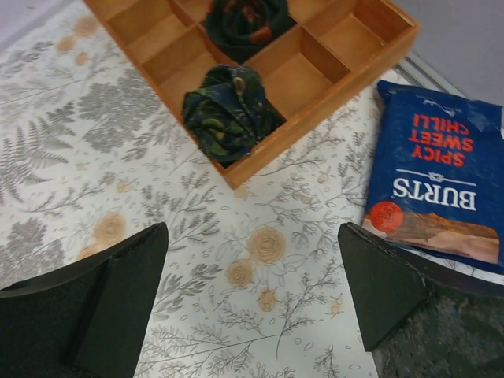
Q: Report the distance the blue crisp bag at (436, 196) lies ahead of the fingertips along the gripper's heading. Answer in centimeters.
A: 10.7 cm
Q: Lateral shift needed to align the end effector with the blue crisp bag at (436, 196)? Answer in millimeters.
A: right 177 mm
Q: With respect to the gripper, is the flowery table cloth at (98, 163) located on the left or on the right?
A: left
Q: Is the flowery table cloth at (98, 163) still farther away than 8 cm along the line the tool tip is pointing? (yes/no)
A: yes
